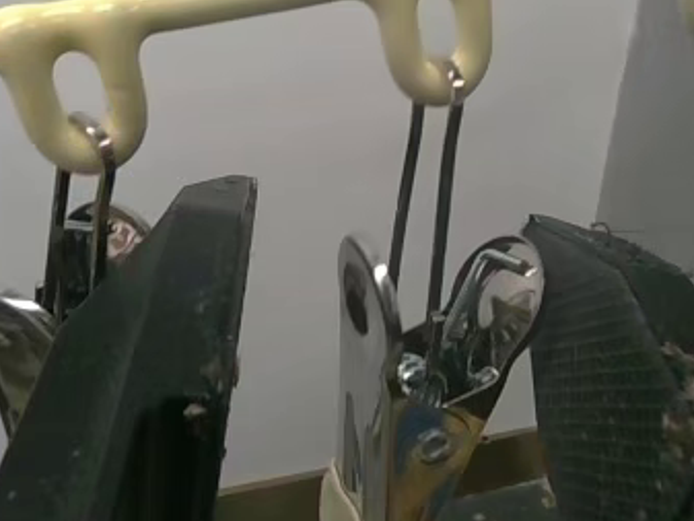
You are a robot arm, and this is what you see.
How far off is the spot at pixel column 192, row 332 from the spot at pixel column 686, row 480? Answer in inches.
1.7

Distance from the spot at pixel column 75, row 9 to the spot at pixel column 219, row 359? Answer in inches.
2.4

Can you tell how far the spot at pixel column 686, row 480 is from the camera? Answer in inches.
2.7

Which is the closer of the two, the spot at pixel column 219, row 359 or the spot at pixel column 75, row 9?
spot at pixel column 219, row 359

